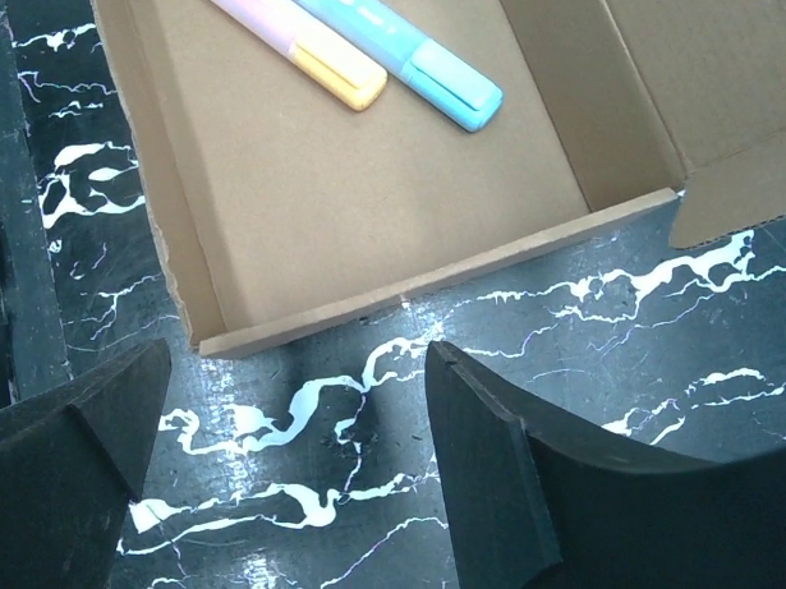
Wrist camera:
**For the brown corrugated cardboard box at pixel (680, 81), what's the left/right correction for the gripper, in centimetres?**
Right by 13.1 cm

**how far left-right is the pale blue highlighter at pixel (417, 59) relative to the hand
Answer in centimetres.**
Right by 5.4 cm

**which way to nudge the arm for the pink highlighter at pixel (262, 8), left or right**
Left

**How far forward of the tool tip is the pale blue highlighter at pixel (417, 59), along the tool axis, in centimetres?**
16.1 cm

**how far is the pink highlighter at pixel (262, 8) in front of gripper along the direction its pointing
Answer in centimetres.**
19.1 cm

